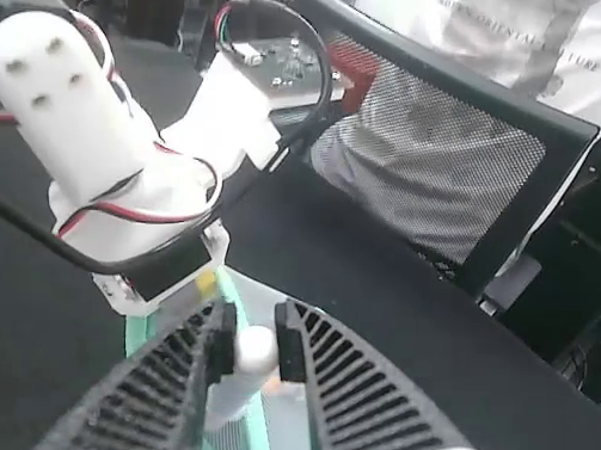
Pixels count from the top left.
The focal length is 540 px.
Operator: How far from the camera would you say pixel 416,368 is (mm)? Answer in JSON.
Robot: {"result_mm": 427}
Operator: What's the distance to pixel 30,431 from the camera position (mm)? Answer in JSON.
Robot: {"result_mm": 288}
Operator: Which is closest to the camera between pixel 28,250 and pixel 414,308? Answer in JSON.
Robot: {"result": "pixel 28,250"}
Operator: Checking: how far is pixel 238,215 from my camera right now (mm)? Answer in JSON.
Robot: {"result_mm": 495}
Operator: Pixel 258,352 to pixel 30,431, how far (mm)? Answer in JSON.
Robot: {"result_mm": 223}
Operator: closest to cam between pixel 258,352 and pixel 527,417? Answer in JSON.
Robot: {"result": "pixel 258,352"}
